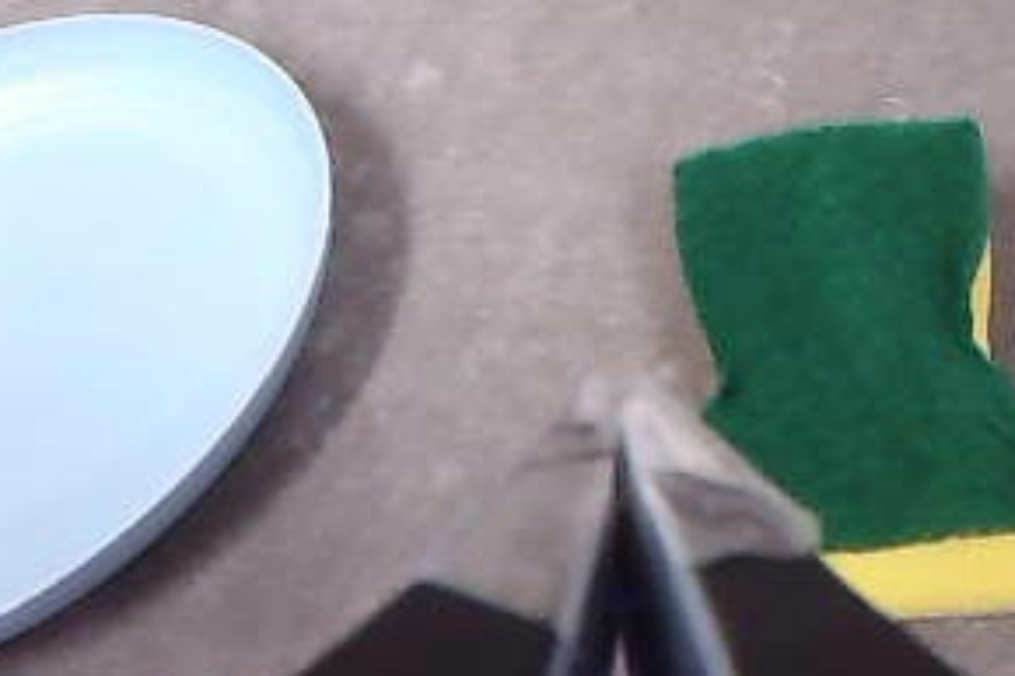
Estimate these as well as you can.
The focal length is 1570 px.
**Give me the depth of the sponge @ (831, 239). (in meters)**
Approx. 0.321 meters

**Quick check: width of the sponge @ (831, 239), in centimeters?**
Approx. 5.6 centimeters

